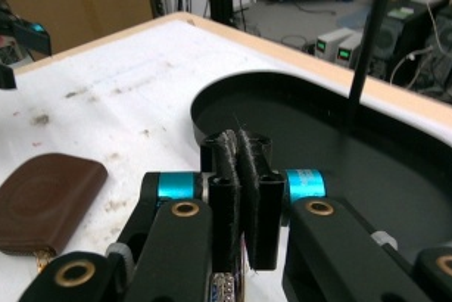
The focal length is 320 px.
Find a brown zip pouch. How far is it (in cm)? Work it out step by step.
Pixel: (33, 212)
Endpoints: (7, 253), (71, 156)
Apparent size = √((71 − 7)² + (253 − 156)²) = 116 px
Real size ≈ 10.6 cm
Distance from the camera = focal length × real size ÷ apparent size = 320 × 10.6 ÷ 116 = 29.2 cm
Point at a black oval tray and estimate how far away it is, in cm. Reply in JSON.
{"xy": [408, 180], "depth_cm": 29.6}
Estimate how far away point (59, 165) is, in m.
0.32
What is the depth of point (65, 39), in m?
1.75
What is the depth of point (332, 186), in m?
0.09
